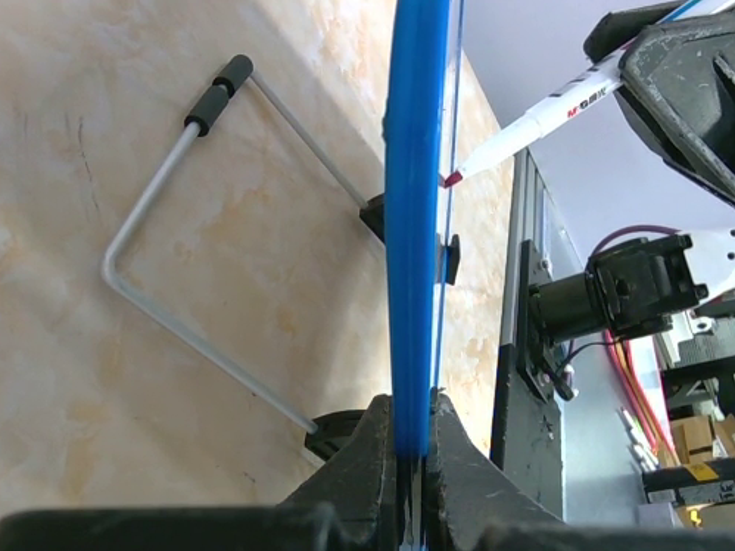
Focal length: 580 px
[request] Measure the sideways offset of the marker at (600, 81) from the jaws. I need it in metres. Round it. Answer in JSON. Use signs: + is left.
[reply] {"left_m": -0.06}
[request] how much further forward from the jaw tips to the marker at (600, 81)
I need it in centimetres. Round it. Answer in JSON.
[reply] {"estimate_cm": 10}
